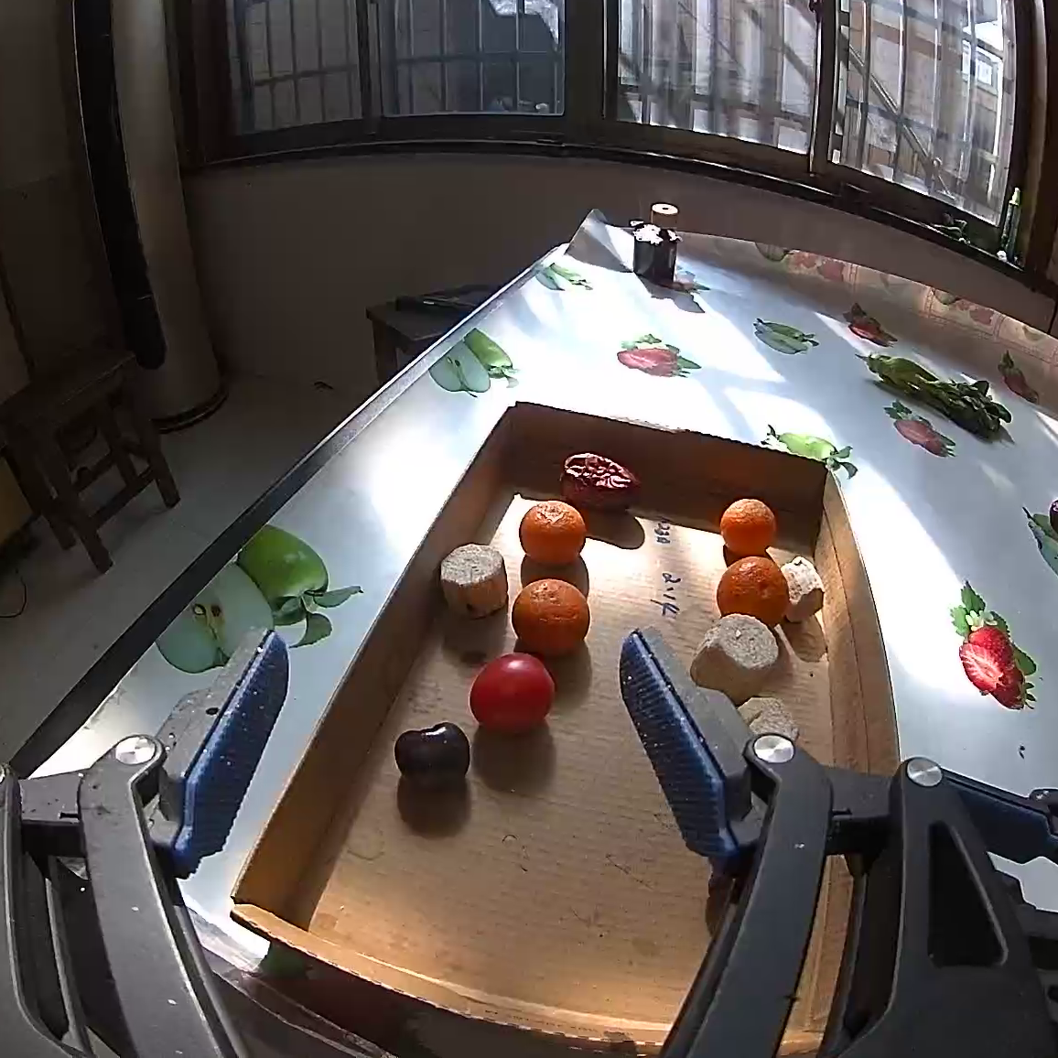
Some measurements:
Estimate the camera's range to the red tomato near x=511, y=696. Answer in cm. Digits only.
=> 19.6
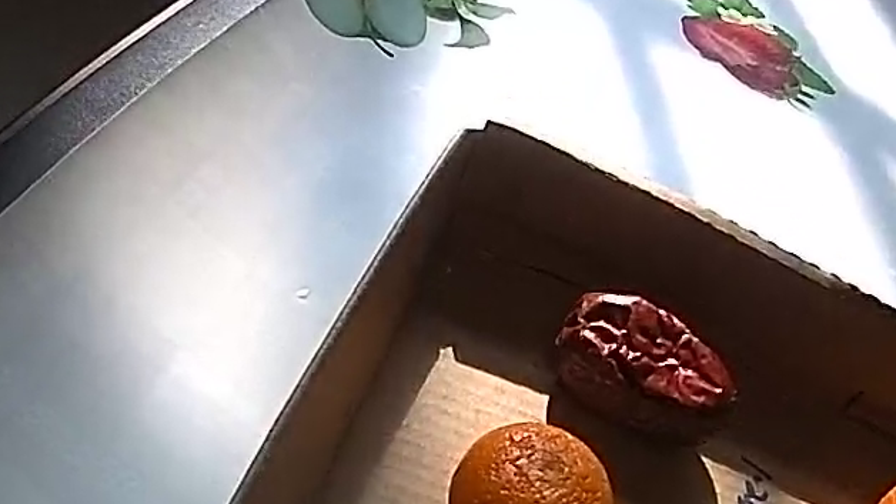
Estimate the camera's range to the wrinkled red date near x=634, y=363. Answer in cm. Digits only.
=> 19.6
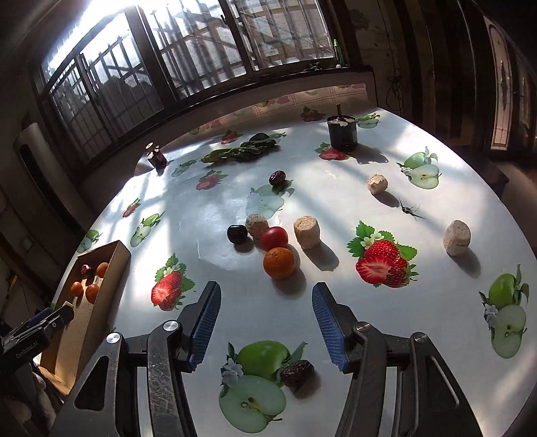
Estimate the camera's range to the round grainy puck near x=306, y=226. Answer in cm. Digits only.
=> 21.5
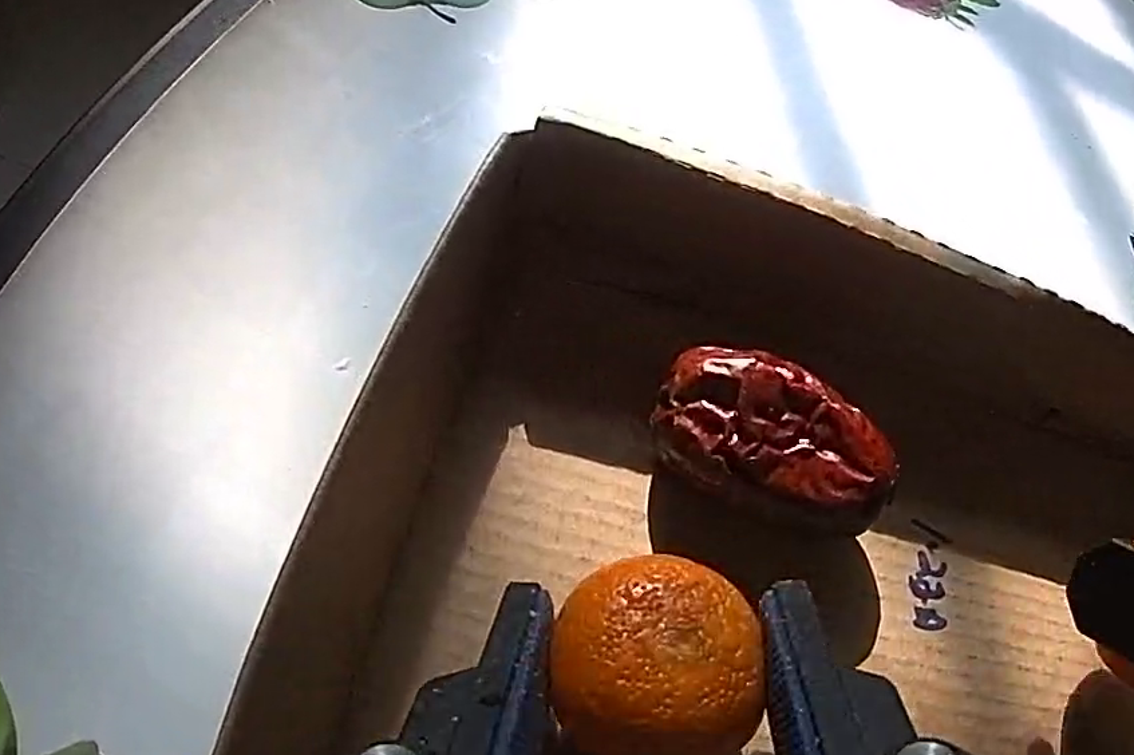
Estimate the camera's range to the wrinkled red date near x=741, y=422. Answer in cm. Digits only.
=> 13.7
